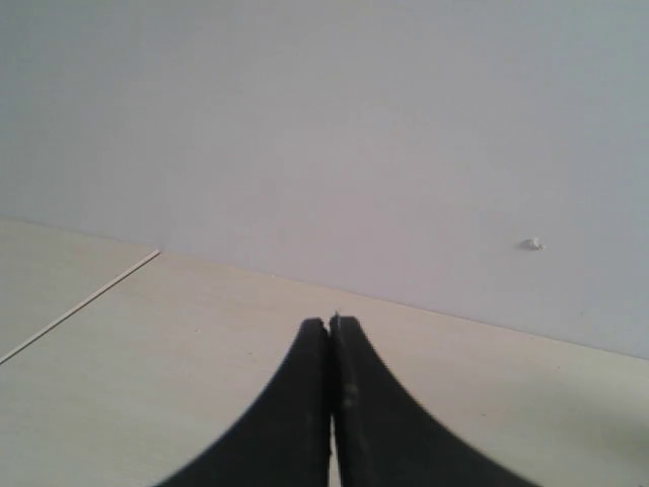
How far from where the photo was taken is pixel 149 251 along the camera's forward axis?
0.78m

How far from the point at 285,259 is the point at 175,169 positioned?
0.651 feet

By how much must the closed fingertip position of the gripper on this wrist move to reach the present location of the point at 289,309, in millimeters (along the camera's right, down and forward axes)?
(-46, 87, 548)

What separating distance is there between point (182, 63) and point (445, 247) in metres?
0.41

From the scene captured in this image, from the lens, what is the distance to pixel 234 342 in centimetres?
57.8

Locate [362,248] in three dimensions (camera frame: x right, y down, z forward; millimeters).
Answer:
(55, 37, 687)

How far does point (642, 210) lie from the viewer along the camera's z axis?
23.01 inches

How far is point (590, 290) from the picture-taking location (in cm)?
64.2

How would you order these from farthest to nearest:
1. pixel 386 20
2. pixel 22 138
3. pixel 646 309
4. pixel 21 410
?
1. pixel 22 138
2. pixel 646 309
3. pixel 386 20
4. pixel 21 410

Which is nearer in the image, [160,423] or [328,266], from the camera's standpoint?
[160,423]

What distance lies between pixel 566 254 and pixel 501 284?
0.289ft

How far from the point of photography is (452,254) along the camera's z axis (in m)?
0.66

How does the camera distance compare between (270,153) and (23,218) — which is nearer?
(270,153)

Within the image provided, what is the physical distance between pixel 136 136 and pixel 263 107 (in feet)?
0.63

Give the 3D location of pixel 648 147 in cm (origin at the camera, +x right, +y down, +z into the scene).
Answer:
(35.8, -8.1, 55.5)

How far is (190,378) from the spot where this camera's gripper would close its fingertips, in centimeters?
42.9

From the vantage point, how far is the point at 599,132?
21.99 inches

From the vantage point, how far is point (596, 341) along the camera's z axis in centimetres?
67.1

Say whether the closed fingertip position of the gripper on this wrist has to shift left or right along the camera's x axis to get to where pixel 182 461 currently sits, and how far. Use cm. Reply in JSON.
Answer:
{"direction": "left", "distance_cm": 11.5}

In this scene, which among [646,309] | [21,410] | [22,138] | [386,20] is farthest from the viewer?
[22,138]

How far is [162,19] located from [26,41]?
0.20 metres

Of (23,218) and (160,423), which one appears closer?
(160,423)

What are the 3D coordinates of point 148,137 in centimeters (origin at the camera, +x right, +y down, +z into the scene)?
(-23.8, -11.4, 68.6)

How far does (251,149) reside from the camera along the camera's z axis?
25.95 inches

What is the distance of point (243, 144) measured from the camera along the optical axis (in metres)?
0.66

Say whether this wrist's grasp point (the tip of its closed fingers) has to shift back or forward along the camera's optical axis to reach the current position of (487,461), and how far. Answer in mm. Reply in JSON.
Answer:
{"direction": "back", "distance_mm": 58}

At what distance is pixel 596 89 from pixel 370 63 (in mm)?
245
